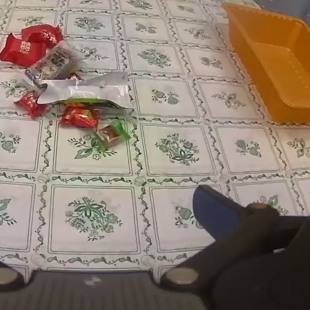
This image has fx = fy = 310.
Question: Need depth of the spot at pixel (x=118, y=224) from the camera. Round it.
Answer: about 0.30 meters

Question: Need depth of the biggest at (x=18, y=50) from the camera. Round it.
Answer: about 0.37 meters

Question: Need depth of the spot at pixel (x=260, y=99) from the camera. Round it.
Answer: about 0.47 meters

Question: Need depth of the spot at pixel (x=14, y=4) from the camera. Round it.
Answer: about 0.48 meters

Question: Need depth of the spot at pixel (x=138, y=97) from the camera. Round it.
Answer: about 0.41 meters

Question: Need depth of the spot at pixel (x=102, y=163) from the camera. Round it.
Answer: about 0.33 meters

